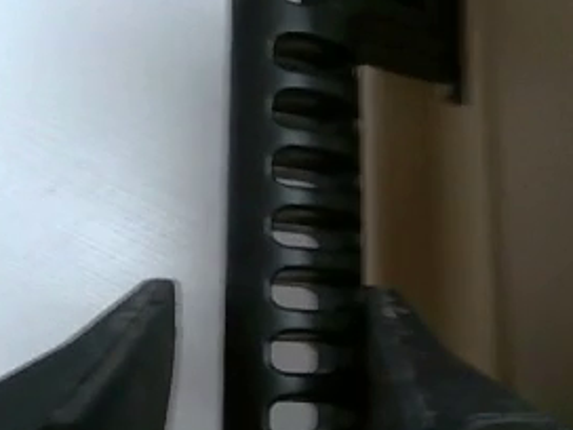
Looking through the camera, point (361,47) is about 6 inches away.
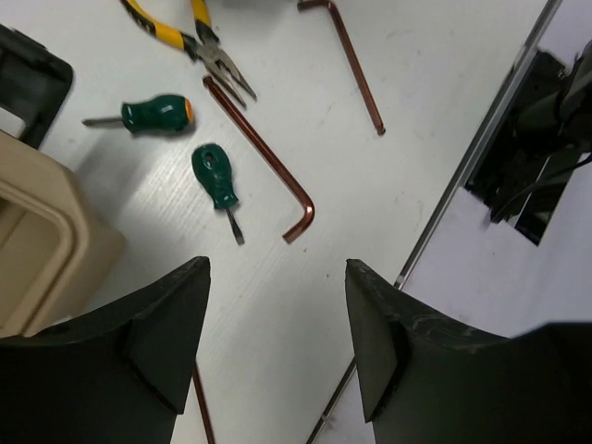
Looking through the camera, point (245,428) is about 14 inches away.
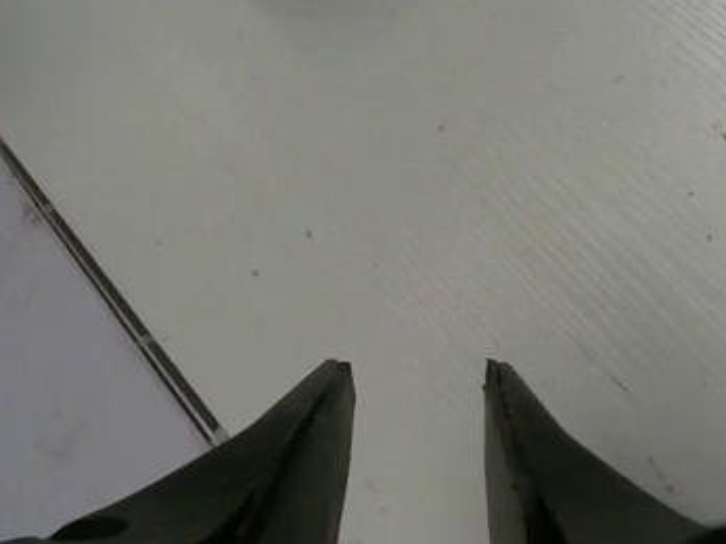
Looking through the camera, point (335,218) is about 14 inches away.
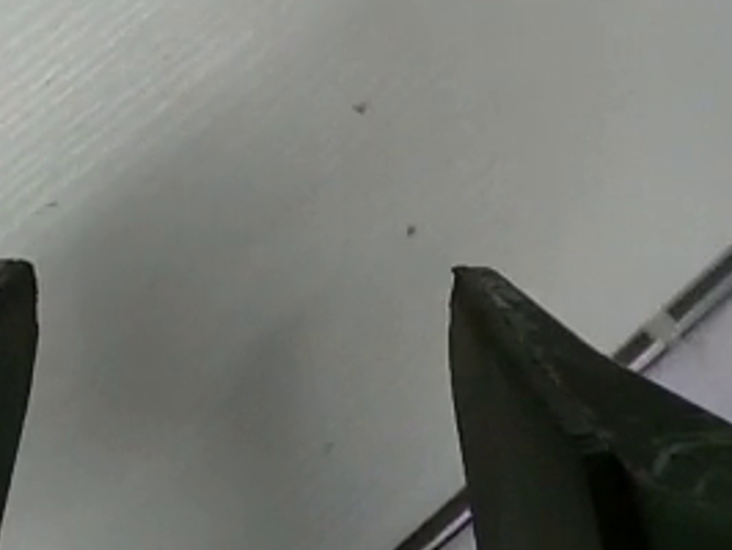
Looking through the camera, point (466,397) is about 6 inches away.
